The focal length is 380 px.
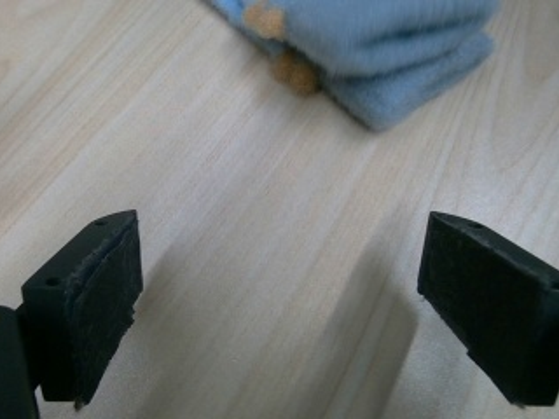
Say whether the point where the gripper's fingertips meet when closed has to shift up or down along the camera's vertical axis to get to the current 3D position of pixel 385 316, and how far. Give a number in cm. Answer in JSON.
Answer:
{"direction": "down", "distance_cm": 2.4}

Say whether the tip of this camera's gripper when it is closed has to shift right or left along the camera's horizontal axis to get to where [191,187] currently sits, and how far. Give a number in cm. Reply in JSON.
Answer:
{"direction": "left", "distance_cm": 2.9}

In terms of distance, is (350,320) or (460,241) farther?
(350,320)

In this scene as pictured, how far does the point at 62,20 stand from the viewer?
0.142m

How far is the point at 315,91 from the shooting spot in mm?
140

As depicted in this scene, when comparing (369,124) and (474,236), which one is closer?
(474,236)

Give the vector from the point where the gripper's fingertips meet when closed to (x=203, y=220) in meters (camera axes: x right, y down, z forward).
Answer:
(-0.024, -0.004, 0.005)

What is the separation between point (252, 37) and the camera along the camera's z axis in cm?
14.6

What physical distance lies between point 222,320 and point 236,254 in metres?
0.020

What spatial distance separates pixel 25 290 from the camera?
5.8cm

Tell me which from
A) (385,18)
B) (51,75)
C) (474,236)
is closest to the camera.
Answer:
(474,236)

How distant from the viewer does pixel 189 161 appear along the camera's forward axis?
125mm

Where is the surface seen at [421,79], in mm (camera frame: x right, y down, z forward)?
(47, -43, 130)

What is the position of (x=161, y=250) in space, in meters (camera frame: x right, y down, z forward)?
(-0.036, 0.013, 0.114)

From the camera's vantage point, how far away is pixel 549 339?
0.067m

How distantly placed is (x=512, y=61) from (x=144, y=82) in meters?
0.140

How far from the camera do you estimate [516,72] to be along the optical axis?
0.150 meters

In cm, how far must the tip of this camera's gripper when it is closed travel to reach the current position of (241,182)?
2.3

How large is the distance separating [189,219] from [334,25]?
7.1 centimetres

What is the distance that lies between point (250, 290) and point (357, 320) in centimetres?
3.2

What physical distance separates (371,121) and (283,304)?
2.67 inches

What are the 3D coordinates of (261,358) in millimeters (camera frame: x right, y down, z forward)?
(-5, 42, 106)

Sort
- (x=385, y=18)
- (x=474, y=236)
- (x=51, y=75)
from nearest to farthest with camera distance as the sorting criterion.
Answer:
(x=474, y=236), (x=385, y=18), (x=51, y=75)

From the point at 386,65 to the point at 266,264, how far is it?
2.76 inches

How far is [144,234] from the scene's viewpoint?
115mm

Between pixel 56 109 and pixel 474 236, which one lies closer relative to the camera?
pixel 474 236

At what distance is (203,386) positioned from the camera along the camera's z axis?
0.102 metres
